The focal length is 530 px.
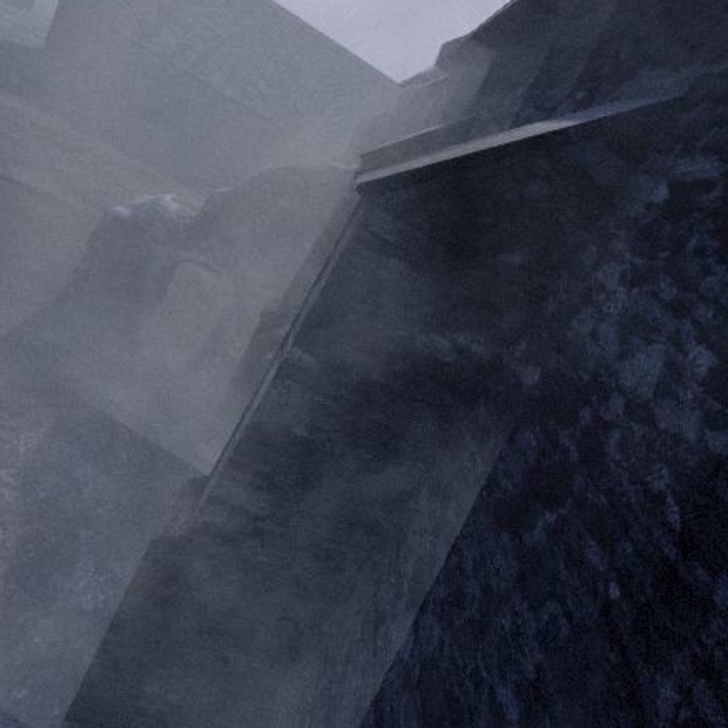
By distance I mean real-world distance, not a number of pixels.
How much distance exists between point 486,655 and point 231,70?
3504 centimetres

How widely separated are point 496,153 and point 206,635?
358 cm

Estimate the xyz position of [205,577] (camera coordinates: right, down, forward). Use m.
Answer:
(-1.00, 1.36, 3.63)

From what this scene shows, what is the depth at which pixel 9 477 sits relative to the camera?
20.4ft

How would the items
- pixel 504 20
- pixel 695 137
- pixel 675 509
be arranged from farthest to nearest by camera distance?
pixel 504 20, pixel 695 137, pixel 675 509

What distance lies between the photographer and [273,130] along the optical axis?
1226 inches

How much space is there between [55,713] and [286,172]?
834cm

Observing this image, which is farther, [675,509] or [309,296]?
[309,296]

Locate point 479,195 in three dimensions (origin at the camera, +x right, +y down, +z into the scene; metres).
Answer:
(0.58, -0.85, 2.56)

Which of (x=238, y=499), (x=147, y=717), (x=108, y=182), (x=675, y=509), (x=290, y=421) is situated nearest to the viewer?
(x=675, y=509)

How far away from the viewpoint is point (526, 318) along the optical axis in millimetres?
2882

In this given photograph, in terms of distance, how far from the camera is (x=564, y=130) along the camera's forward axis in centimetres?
244

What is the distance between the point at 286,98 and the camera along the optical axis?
31.7 m

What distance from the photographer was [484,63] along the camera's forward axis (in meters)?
7.48

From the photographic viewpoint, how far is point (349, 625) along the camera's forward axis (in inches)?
132

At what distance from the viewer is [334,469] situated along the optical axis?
3.30m

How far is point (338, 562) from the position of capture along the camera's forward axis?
11.9 feet

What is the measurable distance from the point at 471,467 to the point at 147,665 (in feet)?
9.12

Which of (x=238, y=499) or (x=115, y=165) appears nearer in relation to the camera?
(x=238, y=499)

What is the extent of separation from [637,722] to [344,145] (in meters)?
34.2

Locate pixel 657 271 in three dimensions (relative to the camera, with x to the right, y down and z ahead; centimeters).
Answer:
(120, -38, 206)

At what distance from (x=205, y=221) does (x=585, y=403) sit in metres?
9.52

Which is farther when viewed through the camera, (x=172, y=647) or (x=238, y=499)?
(x=172, y=647)
